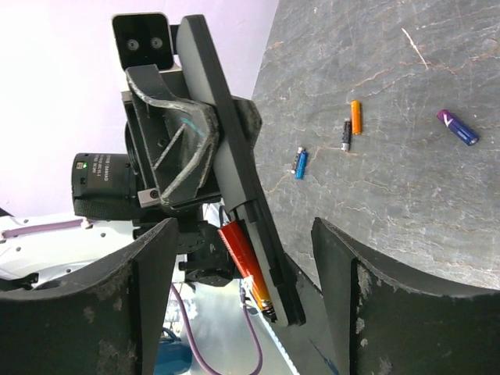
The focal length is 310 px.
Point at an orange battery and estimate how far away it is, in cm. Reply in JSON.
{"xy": [355, 105], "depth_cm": 38.3}
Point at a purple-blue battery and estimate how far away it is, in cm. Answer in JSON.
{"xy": [450, 120], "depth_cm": 27.6}
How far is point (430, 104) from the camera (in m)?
0.304
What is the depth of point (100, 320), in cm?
6.9
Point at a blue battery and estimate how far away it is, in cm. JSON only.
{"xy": [302, 160], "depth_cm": 46.7}
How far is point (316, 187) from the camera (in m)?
0.441
